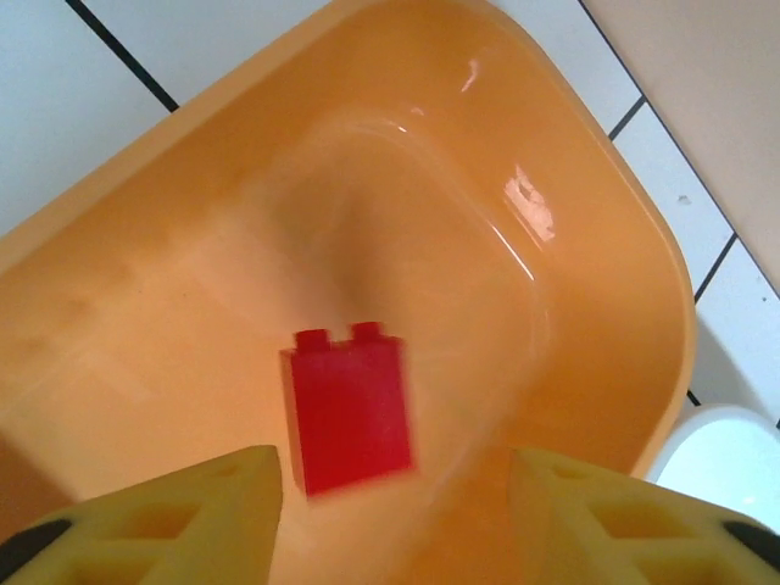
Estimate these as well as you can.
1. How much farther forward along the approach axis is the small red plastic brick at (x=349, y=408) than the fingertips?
Looks like 6.1 centimetres.
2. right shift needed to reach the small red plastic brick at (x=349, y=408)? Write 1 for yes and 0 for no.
0
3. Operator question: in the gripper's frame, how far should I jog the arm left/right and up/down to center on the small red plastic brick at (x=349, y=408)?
The gripper should go 1.5 centimetres to the left and 3.5 centimetres down.
